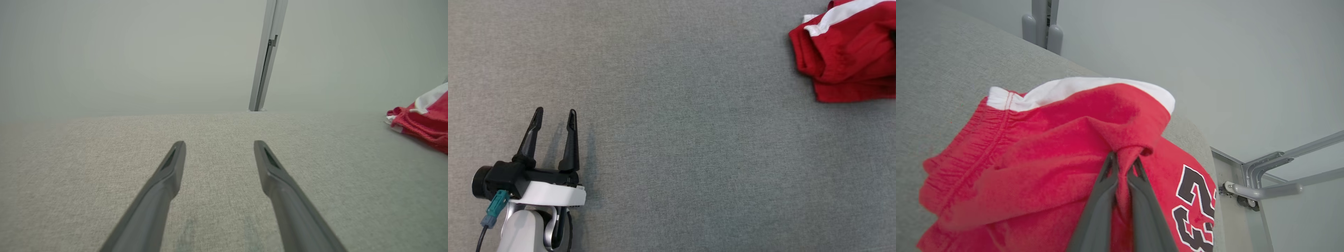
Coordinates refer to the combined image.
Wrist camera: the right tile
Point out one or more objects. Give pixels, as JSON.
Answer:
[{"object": "garment", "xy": [1053, 165]}, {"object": "caster", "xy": [1242, 201]}]

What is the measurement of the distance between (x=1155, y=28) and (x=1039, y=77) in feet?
1.11

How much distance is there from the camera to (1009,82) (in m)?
0.21

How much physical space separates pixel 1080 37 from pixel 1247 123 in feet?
2.02

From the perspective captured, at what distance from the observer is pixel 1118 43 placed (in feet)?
1.56

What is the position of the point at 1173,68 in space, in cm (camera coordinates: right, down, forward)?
(16.1, -20.7, 50.2)

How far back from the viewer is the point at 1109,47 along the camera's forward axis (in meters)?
0.49

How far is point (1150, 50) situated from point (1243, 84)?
292 millimetres

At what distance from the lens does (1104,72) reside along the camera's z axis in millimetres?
553

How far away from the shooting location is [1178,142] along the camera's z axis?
28.1 centimetres

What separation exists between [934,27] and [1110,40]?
36.3 cm

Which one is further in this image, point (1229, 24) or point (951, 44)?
point (1229, 24)

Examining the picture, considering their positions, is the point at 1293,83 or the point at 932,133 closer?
the point at 932,133

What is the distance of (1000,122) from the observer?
6.86 inches

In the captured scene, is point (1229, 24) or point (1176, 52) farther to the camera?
point (1176, 52)

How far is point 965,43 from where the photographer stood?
220mm

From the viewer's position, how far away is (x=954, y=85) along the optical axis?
183 millimetres

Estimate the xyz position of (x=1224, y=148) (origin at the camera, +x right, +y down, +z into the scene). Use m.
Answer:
(0.453, 0.038, 0.733)
